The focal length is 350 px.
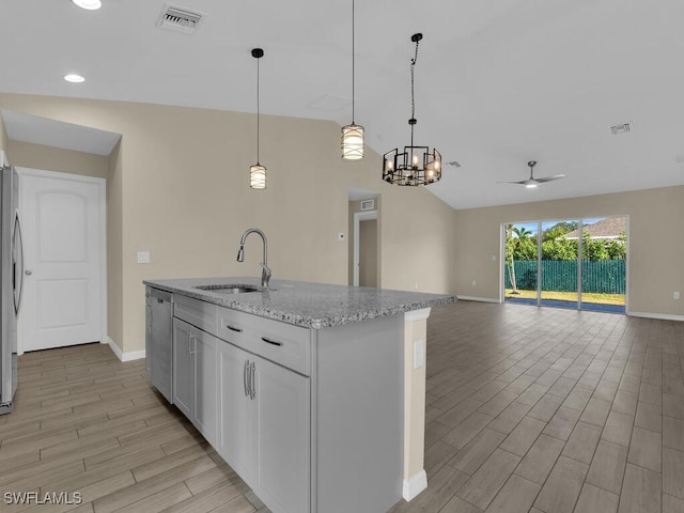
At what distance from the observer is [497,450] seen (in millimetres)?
2090

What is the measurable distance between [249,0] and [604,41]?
3500mm

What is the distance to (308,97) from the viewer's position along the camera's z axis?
4566 mm

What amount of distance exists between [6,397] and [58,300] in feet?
6.73

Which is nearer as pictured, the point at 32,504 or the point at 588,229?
the point at 32,504

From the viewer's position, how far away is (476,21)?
3324 millimetres

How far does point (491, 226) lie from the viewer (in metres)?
8.80

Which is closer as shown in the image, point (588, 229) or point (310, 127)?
point (310, 127)

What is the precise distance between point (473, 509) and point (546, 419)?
1214 mm

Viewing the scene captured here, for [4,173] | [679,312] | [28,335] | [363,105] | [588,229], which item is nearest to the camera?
[4,173]

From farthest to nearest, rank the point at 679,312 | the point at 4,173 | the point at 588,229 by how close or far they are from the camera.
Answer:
the point at 588,229
the point at 679,312
the point at 4,173

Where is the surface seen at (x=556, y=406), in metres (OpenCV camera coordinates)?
(1.64, 1.15, 2.69)

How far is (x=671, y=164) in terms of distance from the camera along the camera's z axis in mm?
5715

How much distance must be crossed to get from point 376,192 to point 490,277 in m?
3.96

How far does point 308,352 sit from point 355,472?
569 mm

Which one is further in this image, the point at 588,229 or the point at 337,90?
the point at 588,229

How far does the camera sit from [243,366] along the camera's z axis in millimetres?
1632

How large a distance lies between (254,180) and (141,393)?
2.18 meters

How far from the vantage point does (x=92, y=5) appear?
2318 mm

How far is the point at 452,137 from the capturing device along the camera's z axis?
19.6 ft

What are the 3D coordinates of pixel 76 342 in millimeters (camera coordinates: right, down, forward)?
(-3322, 1076, 4391)

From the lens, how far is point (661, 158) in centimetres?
560

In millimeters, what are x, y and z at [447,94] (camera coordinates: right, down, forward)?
(1458, -2242, 4859)
